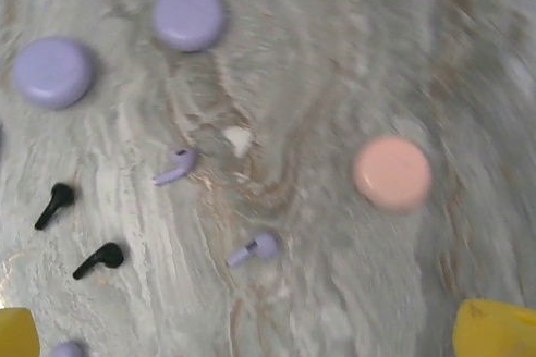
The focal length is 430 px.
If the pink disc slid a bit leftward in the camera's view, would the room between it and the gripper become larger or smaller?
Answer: smaller
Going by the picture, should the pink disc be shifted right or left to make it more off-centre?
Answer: right
